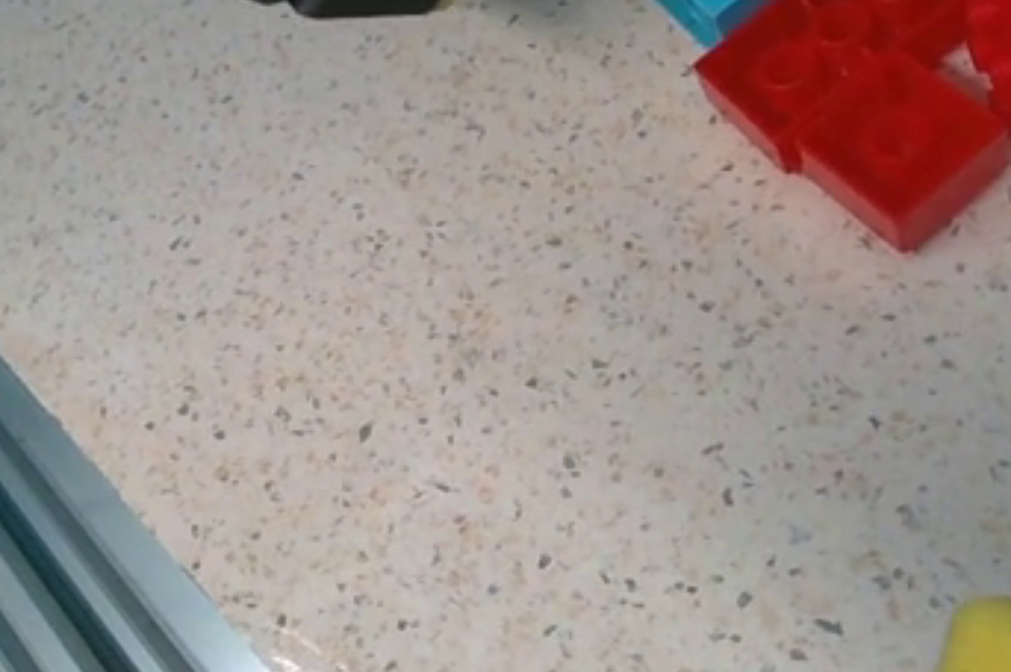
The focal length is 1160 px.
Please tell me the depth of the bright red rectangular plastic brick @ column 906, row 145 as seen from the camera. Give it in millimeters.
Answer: approximately 254 mm
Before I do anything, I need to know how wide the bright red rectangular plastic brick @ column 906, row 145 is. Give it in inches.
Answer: approximately 1.5 in
